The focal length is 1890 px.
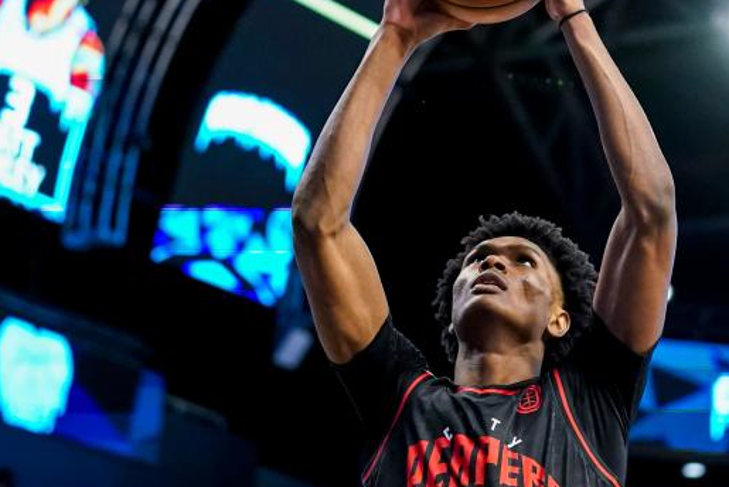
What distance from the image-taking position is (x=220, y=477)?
51.1 ft

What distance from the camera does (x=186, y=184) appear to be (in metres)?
13.0

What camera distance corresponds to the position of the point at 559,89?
1375cm

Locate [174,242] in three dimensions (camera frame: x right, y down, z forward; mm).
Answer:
(-1331, -5, 13264)

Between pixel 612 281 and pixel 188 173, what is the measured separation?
9.48 m

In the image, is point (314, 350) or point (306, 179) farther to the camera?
point (314, 350)

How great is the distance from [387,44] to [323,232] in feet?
1.42

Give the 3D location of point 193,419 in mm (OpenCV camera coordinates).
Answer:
(-1386, 1426, 15318)

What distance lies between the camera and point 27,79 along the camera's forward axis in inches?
469

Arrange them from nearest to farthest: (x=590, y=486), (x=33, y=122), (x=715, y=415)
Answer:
(x=590, y=486), (x=33, y=122), (x=715, y=415)

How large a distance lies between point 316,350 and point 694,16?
4.18m

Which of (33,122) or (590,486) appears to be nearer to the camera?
(590,486)

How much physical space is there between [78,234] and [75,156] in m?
0.51

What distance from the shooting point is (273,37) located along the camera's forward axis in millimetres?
12899

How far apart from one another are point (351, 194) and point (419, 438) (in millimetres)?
479

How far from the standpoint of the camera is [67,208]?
482 inches

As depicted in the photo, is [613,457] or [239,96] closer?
[613,457]

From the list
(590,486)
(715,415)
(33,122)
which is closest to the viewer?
(590,486)

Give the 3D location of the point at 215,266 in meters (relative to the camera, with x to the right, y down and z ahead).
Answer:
(-1.07, 0.17, 13.61)

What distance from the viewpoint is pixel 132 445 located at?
14.4 m

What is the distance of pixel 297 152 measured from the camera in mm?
13168

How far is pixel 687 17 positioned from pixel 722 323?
9.35 feet

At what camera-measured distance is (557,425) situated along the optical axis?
3565mm
